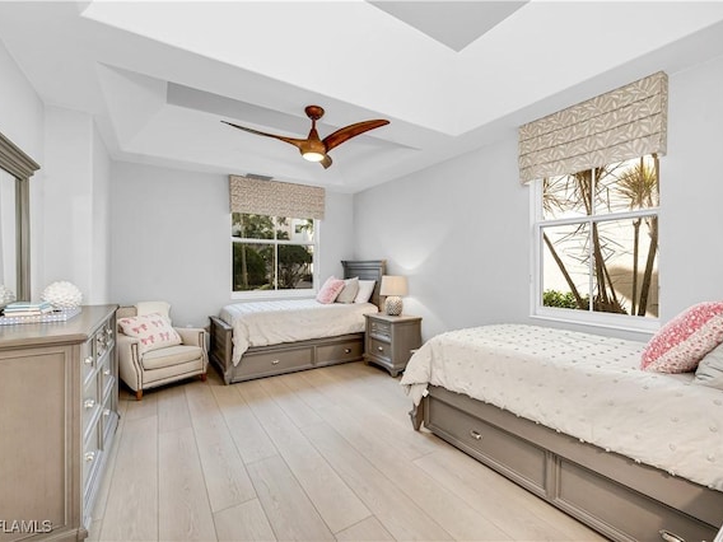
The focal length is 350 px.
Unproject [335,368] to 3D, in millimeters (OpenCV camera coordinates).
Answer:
(-313, 1208, 4364)

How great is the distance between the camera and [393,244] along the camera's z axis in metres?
4.87

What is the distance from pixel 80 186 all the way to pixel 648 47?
4072 mm

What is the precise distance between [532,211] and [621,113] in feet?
3.19

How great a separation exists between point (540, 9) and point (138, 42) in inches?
101

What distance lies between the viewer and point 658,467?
139 centimetres

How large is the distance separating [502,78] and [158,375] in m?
4.11

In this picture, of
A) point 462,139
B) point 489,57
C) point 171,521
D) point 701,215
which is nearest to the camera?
point 171,521

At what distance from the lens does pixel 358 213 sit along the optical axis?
574 cm

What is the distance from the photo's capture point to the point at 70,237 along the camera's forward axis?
2831mm

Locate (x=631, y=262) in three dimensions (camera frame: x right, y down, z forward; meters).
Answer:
(2.07, -0.06, 2.61)

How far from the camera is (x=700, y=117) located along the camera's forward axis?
2.13 metres

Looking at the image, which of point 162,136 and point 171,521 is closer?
point 171,521

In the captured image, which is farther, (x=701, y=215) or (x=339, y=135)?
(x=339, y=135)

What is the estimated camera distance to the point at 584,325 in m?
2.76

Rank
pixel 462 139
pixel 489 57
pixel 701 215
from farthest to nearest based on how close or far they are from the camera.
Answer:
pixel 462 139, pixel 489 57, pixel 701 215

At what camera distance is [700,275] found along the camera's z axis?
7.02 feet

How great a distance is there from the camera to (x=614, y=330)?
2.57 metres

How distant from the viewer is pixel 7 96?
210cm

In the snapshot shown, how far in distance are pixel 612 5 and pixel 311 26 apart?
190cm

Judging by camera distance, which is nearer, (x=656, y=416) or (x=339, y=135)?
(x=656, y=416)

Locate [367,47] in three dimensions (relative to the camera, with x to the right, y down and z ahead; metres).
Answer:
(0.05, -1.68, 2.64)

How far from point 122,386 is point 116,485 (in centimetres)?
191
